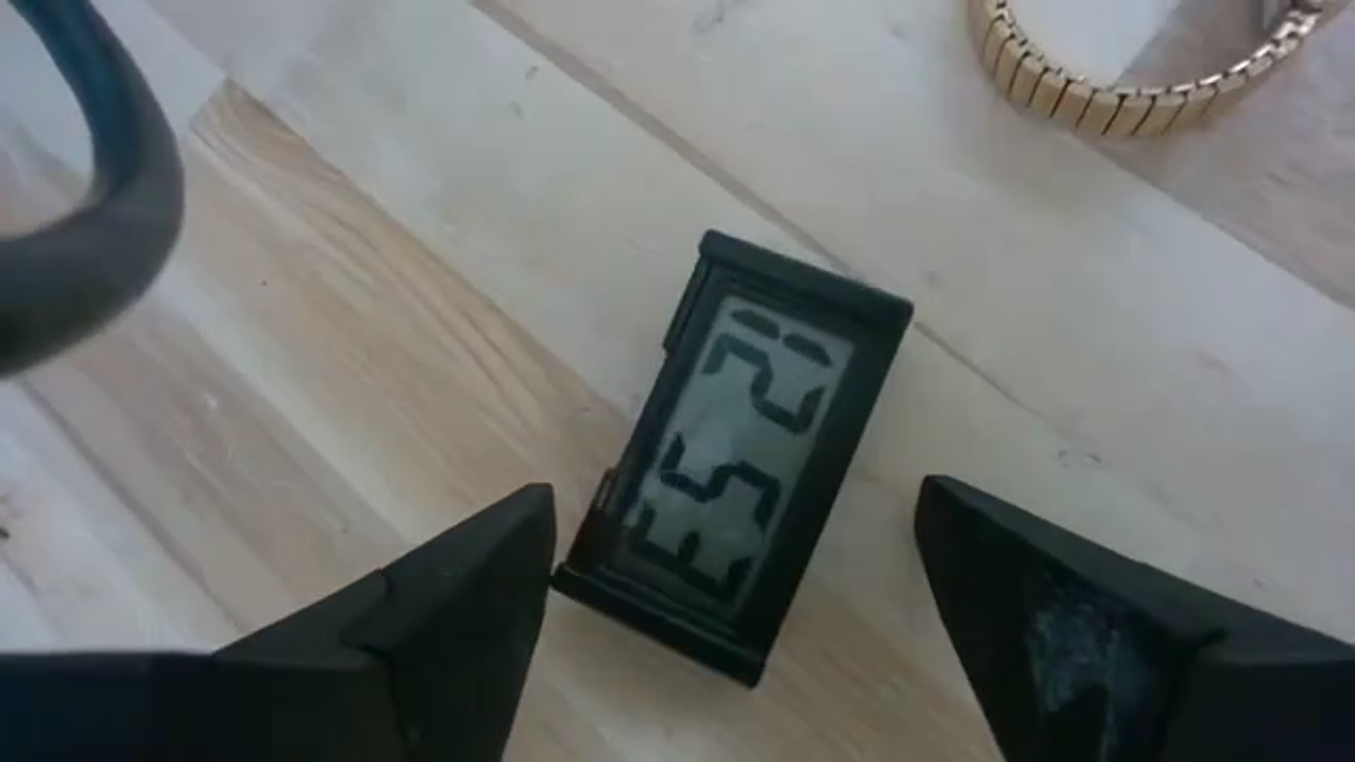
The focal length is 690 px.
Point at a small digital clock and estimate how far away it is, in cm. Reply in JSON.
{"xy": [737, 458], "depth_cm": 10.8}
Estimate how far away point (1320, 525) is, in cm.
10.5
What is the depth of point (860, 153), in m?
0.125
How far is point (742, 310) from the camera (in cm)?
11.1
